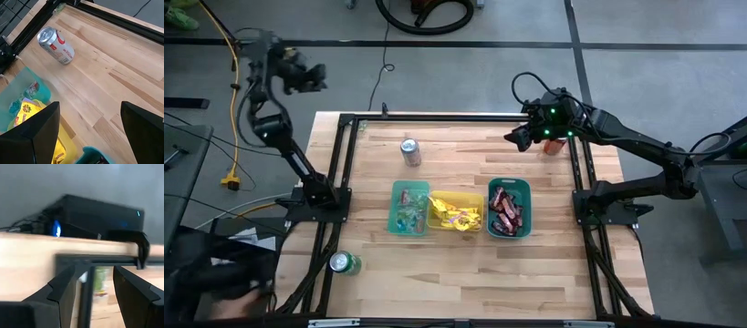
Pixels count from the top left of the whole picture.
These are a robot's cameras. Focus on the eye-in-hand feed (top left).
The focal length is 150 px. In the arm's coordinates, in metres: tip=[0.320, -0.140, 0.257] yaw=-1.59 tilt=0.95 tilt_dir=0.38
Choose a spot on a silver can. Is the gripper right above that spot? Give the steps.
Silver can: at (55, 43)
Going straight down, the gripper lands at: (141, 141)
Error right in the picture ≈ -0.165 m
Error up in the picture ≈ 0.253 m
Picture right, in the arm's axes = (cos(yaw), sin(yaw)) = (cos(-1.59), sin(-1.59)) = (-0.019, -1.000)
Picture up, in the arm's axes = (-sin(yaw), cos(yaw)) = (1.000, -0.019)
Move = error right × picture right + error up × picture up = -0.165 × (-0.019, -1.000) + 0.253 × (1.000, -0.019) = (0.256, 0.160) m
New position = tip + move = (0.320, -0.140) + (0.256, 0.160) = (0.576, 0.020) m
Length of the move = √(0.256² + 0.160²) = 0.302 m
Lined up (within 0.02 m)? 0.302 ≥ 0.02, so no
